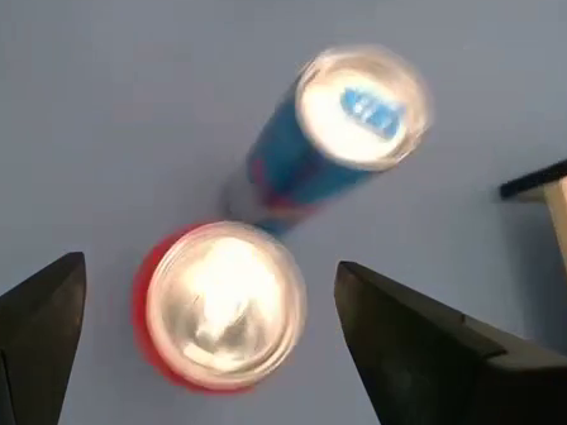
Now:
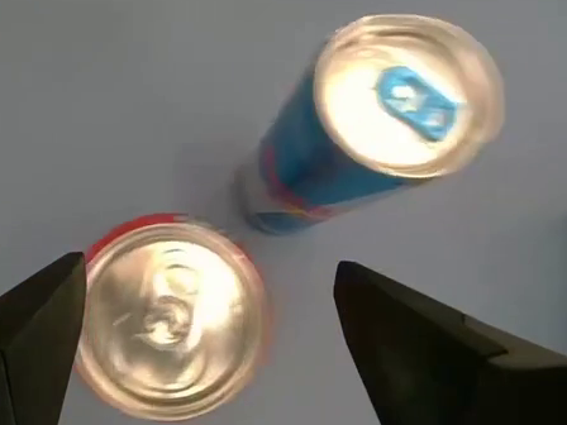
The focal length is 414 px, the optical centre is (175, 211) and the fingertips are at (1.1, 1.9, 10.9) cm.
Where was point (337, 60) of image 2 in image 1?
[310, 84]
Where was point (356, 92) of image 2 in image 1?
[327, 108]
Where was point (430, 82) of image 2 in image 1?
[379, 95]
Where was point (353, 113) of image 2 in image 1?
[328, 124]
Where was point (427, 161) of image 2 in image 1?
[385, 156]
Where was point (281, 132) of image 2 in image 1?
[268, 144]
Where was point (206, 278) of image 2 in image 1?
[250, 267]
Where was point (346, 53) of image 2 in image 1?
[316, 78]
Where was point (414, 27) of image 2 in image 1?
[362, 55]
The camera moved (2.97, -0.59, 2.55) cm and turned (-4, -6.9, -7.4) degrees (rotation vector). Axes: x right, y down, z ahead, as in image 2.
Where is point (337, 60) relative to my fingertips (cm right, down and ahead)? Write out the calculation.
Match in image 1: (310, 84)
Lens distortion: small
Without the rotation = (310, 84) rotated by (4, 6.9, 7.4) degrees = (390, 68)
Shift in x = 390 - 337 = 53 px
Pixels from centre = 390 - 175 = 215 px
Depth = (focal length * move right - pixels from centre * move ahead) / shift = (414 * 2.97 - 215 * 2.55) / 53 = (1229.58 - 548.25) / 53 = 681.33 / 53 = 12.9 cm
Right of the camera = (x - centre x) * depth / focal length = (337 - 175) * 12.9 / 414 = 5.0 cm
Down from the camera = (y - centre y) * depth / focal length = (60 - 211) * 12.9 / 414 = -4.7 cm
Offset = (right, down, depth) - fingertips = (5.0, -4.7, 12.9) - (1.1, 1.9, 10.9) = (3.9, -6.6, 2.0) cm
Would the fingertips close on that exact spot? no
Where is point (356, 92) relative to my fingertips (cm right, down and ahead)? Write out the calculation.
Match in image 1: (327, 108)
Lens distortion: small
Without the rotation = (327, 108) rotated by (4, 6.9, 7.4) degrees = (405, 96)
Shift in x = 405 - 356 = 49 px
Pixels from centre = 405 - 175 = 230 px
Depth = (focal length * move right - pixels from centre * move ahead) / shift = (414 * 2.97 - 230 * 2.55) / 49 = (1229.58 - 586.5) / 49 = 643.08 / 49 = 13.1 cm
Right of the camera = (x - centre x) * depth / focal length = (356 - 175) * 13.1 / 414 = 5.7 cm
Down from the camera = (y - centre y) * depth / focal length = (92 - 211) * 13.1 / 414 = -3.8 cm
Offset = (right, down, depth) - fingertips = (5.7, -3.8, 13.1) - (1.1, 1.9, 10.9) = (4.6, -5.7, 2.2) cm
Would the fingertips close on that exact spot? no
